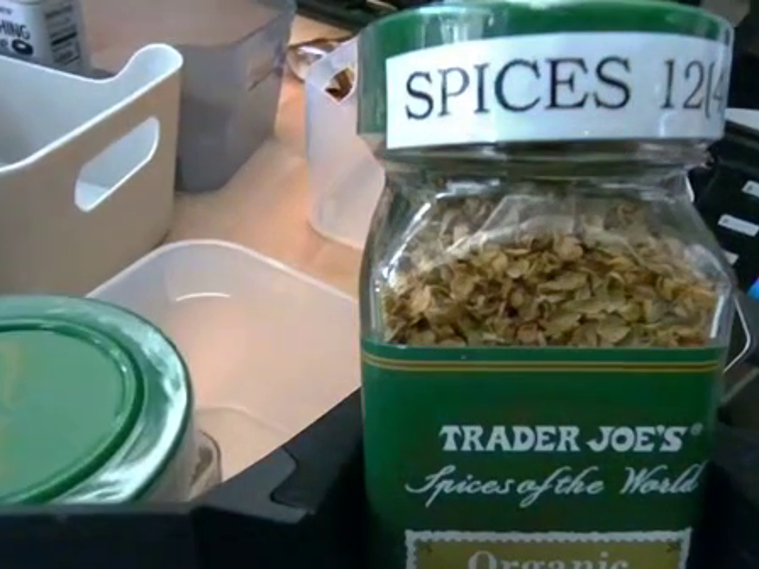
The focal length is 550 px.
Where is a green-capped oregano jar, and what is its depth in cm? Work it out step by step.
Pixel: (544, 290)
Opposite edges: (361, 304), (732, 304)
Apparent size = 732 − 361 = 371 px
Real size ≈ 4.4 cm
Distance = focal length × real size / apparent size = 550 × 4.4 / 371 = 6.5 cm
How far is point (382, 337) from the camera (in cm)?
6.5
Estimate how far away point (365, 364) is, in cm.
6.7
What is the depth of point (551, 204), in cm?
6.2
